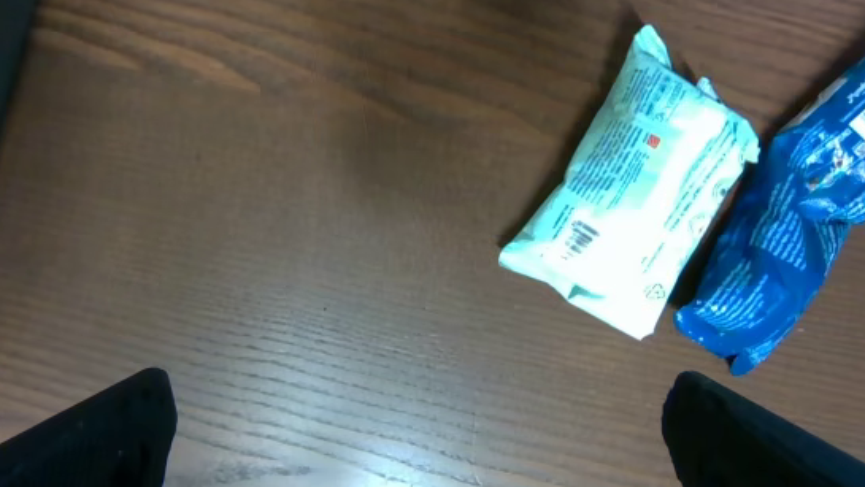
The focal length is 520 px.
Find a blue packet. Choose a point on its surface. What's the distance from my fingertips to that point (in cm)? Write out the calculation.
Where the fingertips would meet: pixel (411, 399), depth ≈ 9.5 cm
Blue packet: pixel (845, 149), depth ≈ 24.2 cm
Forward = object depth - fingertip depth = 24.2 - 9.5 = 14.7 cm
Right of the fingertips ≈ 20.5 cm
Down from the fingertips ≈ -6.6 cm
Straight-line distance = sqrt(forward^2 + right^2 + down^2) = sqrt(14.7^2 + 20.5^2 + (-6.6)^2) = 26.1 cm
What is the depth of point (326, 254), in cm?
26.1
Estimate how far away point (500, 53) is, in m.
0.265
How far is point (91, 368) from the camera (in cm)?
25.6
